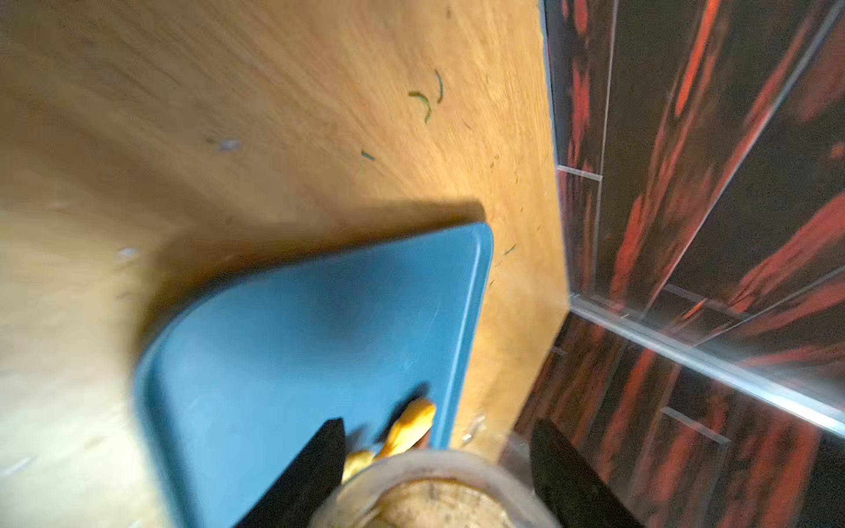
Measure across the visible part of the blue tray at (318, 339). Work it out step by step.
Physical size ≈ 22.2 cm
Edge pixels: (146, 436), (479, 312)
Apparent size = √((479 - 146)² + (436 - 312)²) = 355 px
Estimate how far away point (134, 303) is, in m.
0.09
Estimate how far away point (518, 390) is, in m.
0.64
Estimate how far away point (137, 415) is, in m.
0.09
